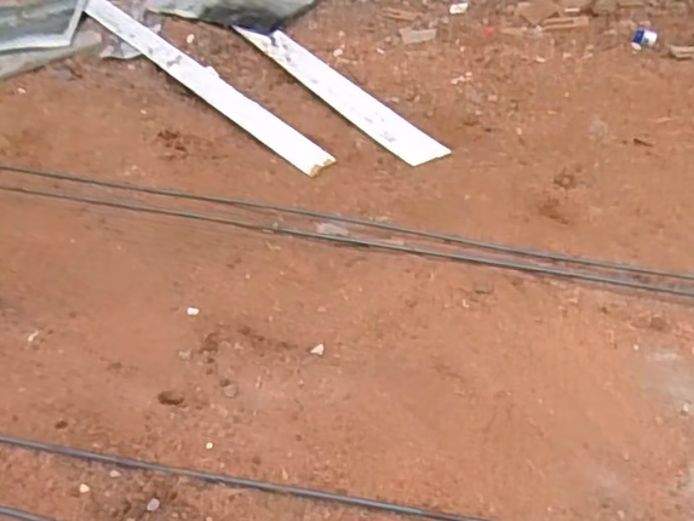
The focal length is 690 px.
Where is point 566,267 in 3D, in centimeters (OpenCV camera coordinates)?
(30.3, 1.0, 95.6)

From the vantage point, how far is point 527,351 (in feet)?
2.743

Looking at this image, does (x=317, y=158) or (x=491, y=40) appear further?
(x=491, y=40)

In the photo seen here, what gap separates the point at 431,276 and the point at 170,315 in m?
0.362

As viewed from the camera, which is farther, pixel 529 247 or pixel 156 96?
pixel 156 96

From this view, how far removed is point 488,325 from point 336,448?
26.7 centimetres

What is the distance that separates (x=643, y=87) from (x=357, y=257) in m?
0.692

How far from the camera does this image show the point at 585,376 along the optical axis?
2.652 feet

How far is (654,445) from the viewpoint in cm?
74.4

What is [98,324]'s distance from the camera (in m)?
0.921

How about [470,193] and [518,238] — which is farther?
[470,193]

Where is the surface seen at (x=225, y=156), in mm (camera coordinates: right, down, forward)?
(-218, -185, 1250)

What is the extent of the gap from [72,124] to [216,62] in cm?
34.6

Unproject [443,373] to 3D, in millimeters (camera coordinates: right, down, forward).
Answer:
(116, 136, 817)

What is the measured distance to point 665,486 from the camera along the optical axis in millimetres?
704

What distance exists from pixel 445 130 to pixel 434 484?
30.75 inches

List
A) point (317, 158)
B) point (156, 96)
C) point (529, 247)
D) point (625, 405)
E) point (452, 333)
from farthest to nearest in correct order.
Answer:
point (156, 96)
point (317, 158)
point (529, 247)
point (452, 333)
point (625, 405)

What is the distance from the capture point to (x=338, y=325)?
2.957 ft

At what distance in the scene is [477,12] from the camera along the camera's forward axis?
160.2 centimetres

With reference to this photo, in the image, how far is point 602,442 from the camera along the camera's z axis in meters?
0.741

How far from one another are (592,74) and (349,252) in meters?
0.680

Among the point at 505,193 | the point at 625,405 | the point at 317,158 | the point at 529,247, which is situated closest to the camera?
the point at 625,405

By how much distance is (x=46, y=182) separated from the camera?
3.982ft
